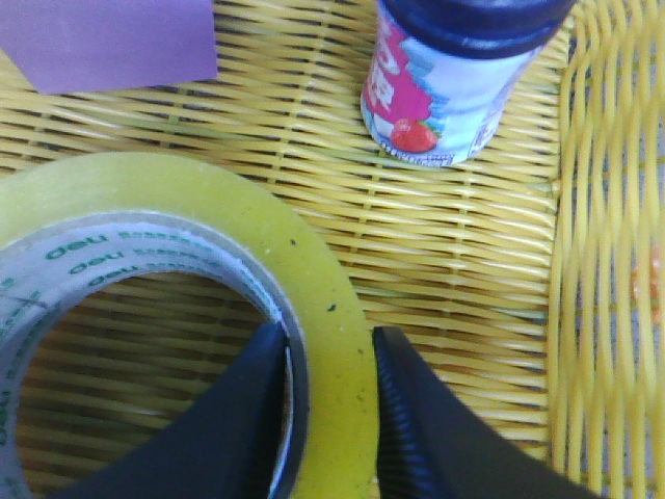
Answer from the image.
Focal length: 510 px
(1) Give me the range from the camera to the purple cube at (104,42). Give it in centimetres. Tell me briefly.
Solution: That's 14.9 centimeters.
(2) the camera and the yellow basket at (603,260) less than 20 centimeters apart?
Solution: Yes
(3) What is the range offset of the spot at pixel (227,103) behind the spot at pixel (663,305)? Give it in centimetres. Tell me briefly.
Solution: Around 3.8 centimeters deeper.
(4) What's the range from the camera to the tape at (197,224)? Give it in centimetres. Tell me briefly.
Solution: The camera is 10.5 centimeters from the tape at (197,224).
